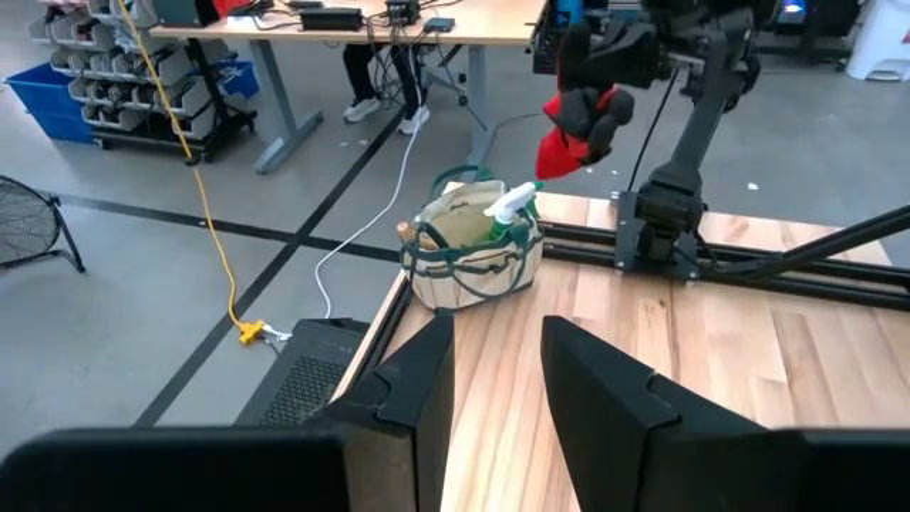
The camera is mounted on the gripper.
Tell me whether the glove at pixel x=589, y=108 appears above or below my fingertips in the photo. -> Above.
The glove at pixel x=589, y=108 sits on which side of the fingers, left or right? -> Right.
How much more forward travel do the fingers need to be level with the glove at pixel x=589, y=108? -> 14.2 inches.
